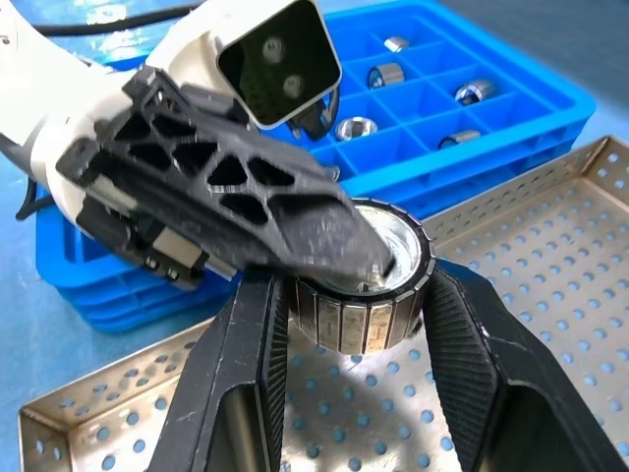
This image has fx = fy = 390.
Depth reading at the point at column 569, row 249? Answer: 26.0 cm.
Which object lies further away from the lens, the point at column 538, row 144 or the point at column 40, row 425? Answer: The point at column 538, row 144.
Give the 3D distance separating the point at column 40, row 425 and the point at column 146, row 370. Answer: 4.8 cm.
